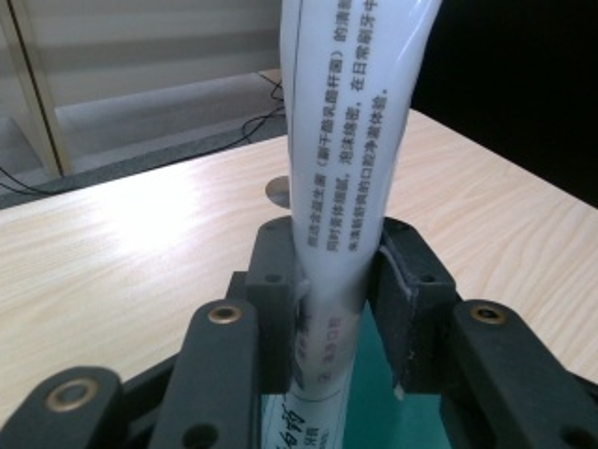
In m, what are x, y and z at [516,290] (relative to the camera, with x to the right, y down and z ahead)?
(0.161, 0.049, 0.299)

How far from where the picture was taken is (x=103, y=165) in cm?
145.2

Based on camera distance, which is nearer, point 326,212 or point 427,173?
point 326,212

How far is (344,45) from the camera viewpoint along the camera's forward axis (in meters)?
0.067

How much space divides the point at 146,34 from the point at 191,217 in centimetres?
121.1

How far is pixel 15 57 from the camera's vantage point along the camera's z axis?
1074 millimetres

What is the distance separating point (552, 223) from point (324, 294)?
36.7 centimetres

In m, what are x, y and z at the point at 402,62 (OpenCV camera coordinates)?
(0.017, -0.027, 0.068)

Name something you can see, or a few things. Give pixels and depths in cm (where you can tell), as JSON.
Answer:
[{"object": "tube", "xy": [348, 141], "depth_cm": 7.4}, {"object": "cup", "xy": [385, 393]}]

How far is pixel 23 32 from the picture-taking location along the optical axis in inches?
41.62

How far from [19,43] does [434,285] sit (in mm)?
1349

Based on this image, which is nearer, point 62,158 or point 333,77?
point 333,77

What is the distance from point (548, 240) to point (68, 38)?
1.295m

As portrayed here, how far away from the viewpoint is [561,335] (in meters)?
0.273

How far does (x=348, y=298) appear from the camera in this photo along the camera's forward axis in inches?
3.47

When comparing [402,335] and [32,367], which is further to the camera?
[32,367]

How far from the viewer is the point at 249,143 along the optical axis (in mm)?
1715

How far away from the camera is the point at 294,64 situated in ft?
0.237
